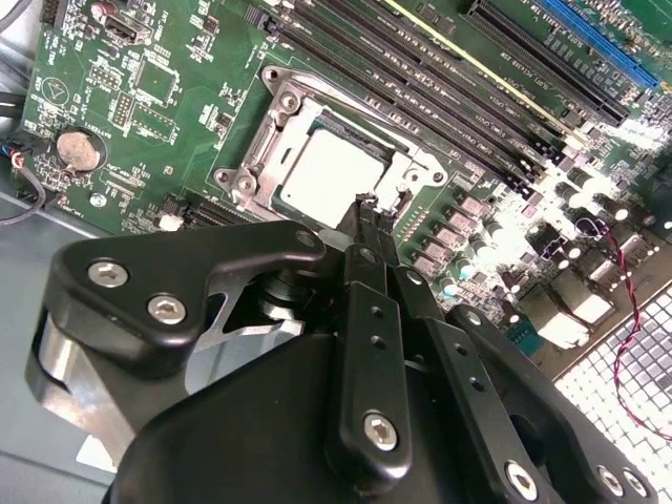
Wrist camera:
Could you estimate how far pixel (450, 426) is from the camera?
approximately 0.077 meters
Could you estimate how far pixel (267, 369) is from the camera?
approximately 0.078 meters
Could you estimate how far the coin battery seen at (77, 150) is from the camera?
approximately 0.200 meters
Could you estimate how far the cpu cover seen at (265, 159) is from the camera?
approximately 0.201 meters
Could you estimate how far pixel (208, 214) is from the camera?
approximately 0.219 meters
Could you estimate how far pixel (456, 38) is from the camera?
approximately 0.179 meters
